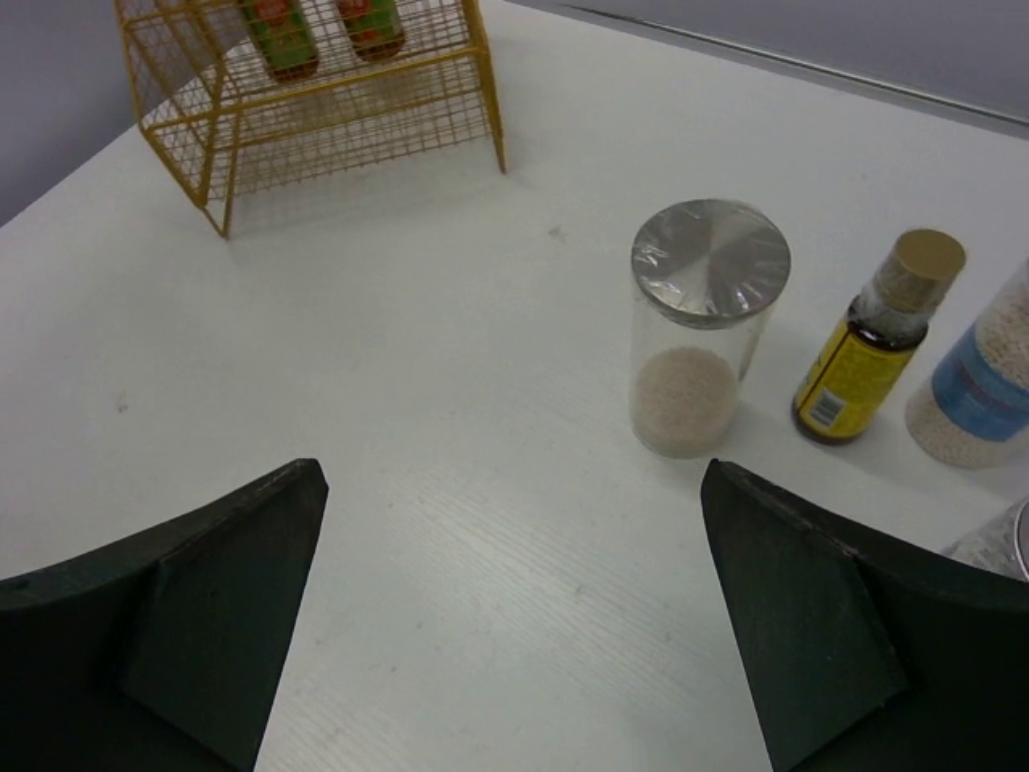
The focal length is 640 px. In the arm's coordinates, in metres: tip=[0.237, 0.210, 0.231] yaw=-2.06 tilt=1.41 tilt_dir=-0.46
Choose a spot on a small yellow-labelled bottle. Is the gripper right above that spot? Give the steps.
Small yellow-labelled bottle: pixel (885, 325)
Spot straight below the gripper: (570, 643)
Error right in the image ≈ 0.156 m
Error up in the image ≈ 0.115 m
Image right, in the arm's axes = (cos(yaw), sin(yaw)) = (cos(-2.06), sin(-2.06)) = (-0.470, -0.883)
Image up, in the arm's axes = (-sin(yaw), cos(yaw)) = (0.883, -0.470)
Move = error right × image right + error up × image up = 0.156 × (-0.470, -0.883) + 0.115 × (0.883, -0.470) = (0.028, -0.192) m
Target = tip + move = (0.237, 0.210) + (0.028, -0.192) = (0.265, 0.018) m
Length of the move = √(0.028² + (-0.192)²) = 0.194 m
Lined up (within 0.02 m)? 0.194 ≥ 0.02, so no
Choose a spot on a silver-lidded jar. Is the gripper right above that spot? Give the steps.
Silver-lidded jar: pixel (709, 258)
Spot straight below the gripper: (570, 643)
Error right in the image ≈ 0.075 m
Error up in the image ≈ 0.131 m
Image right, in the arm's axes = (cos(yaw), sin(yaw)) = (cos(-2.06), sin(-2.06)) = (-0.470, -0.883)
Image up, in the arm's axes = (-sin(yaw), cos(yaw)) = (0.883, -0.470)
Move = error right × image right + error up × image up = 0.075 × (-0.470, -0.883) + 0.131 × (0.883, -0.470) = (0.080, -0.128) m
Target = tip + move = (0.237, 0.210) + (0.080, -0.128) = (0.317, 0.082) m
Length of the move = √(0.080² + (-0.128)²) = 0.151 m
Lined up (within 0.02 m)? 0.151 ≥ 0.02, so no
